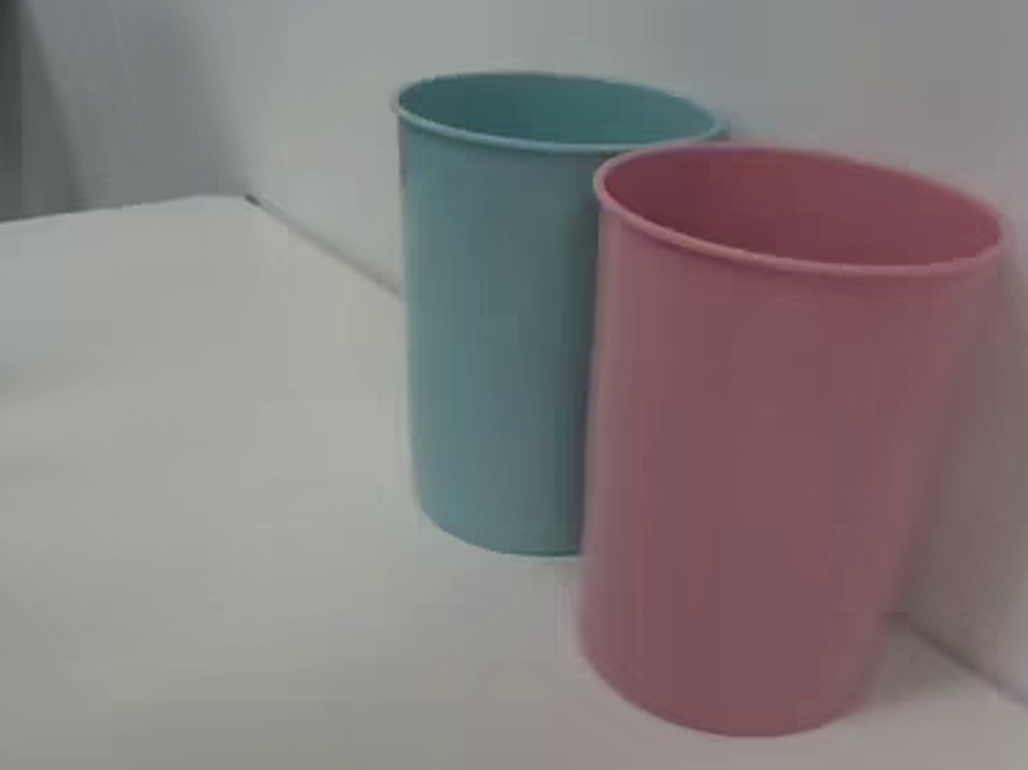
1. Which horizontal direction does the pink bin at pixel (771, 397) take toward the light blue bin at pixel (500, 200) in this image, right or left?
Left
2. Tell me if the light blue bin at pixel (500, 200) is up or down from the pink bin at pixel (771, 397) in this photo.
Up
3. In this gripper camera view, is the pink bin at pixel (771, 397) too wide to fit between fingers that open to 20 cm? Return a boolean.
False
